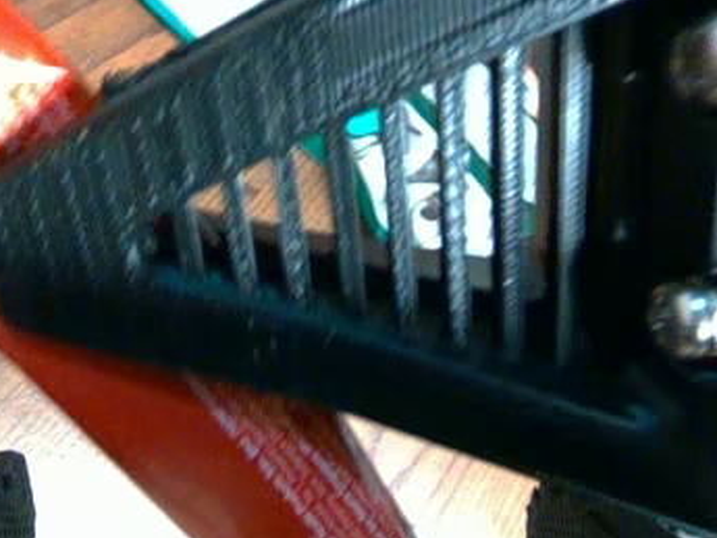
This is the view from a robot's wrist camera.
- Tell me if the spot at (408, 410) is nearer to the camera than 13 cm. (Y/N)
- Y
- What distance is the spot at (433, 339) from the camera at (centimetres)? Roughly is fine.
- I'd say 7 cm.
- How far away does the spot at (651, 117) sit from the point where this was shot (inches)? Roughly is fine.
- The spot at (651, 117) sits about 2 in away.
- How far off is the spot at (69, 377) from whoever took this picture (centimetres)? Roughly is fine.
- Depth: 7 cm.
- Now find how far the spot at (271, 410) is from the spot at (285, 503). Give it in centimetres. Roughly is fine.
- I get 1 cm.
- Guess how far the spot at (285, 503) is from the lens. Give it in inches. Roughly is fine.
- About 3 in.
